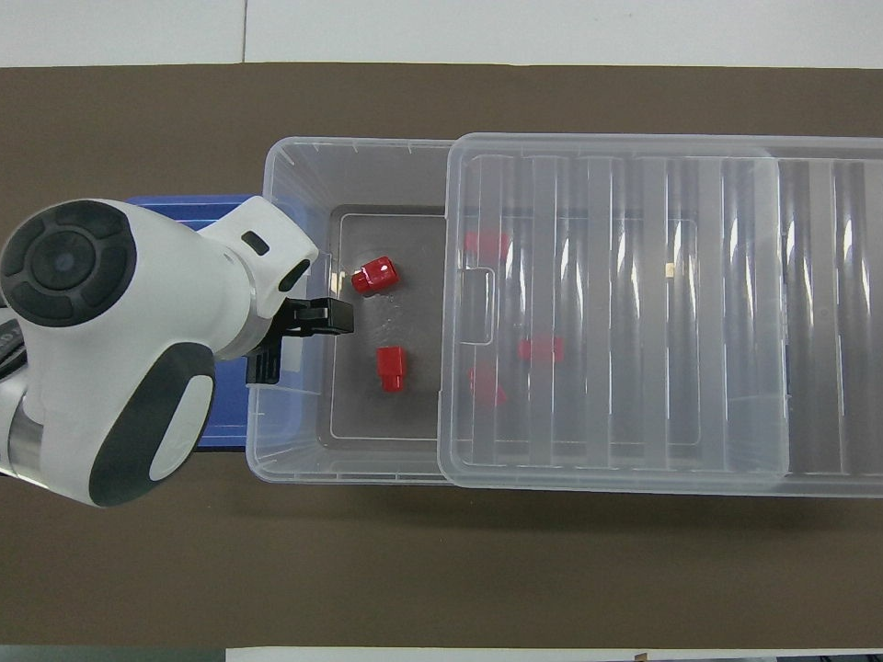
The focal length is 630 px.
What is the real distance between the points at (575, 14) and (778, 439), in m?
0.654
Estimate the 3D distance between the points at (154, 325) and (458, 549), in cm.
56.9
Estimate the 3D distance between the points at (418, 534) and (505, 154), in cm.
49.5
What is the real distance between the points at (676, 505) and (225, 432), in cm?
60.1
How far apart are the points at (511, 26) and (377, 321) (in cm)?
47.0
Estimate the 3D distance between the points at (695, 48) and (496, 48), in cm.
28.7
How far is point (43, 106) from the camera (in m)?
0.903
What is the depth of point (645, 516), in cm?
83.4
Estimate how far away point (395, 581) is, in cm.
81.8
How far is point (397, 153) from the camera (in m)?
0.883
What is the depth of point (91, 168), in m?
0.885
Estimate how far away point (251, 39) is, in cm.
90.4
